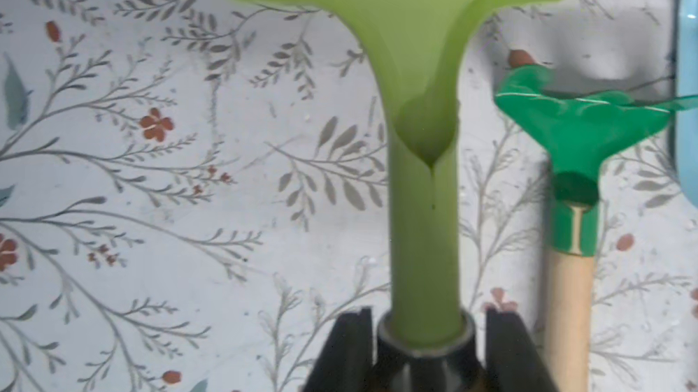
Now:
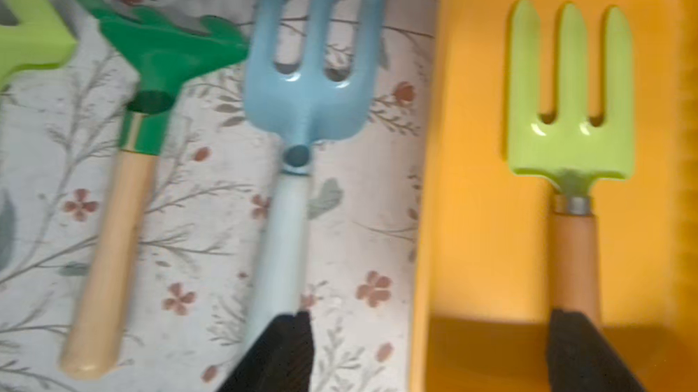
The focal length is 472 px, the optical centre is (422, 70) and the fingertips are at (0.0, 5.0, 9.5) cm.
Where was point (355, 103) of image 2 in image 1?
out of view
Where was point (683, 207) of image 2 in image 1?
out of view
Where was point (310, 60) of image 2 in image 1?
out of view
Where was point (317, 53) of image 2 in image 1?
out of view
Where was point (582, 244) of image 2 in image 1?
out of view
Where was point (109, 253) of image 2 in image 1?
[569, 376]
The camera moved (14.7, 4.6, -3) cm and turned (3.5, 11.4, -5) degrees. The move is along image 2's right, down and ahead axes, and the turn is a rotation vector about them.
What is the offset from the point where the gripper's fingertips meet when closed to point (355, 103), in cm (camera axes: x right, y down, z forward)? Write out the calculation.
Same point in image 1: out of view, so can't triangulate
Depth ~ 23.5 cm
Right of the camera ~ -3.4 cm
Down from the camera ~ 1.5 cm
Offset = (right, down, depth) - fingertips = (-3.4, 1.5, 23.5) - (0.0, 5.0, 9.5) = (-3.4, -3.5, 14.0) cm
Would the fingertips close on that exact spot? no
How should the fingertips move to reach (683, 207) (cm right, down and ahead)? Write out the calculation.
Same point in image 1: out of view, so can't triangulate
Depth ~ 25.6 cm
Right of the camera ~ 14.2 cm
Down from the camera ~ 7.0 cm
Offset = (right, down, depth) - fingertips = (14.2, 7.0, 25.6) - (0.0, 5.0, 9.5) = (14.2, 2.0, 16.1) cm
Would the fingertips close on that exact spot? no
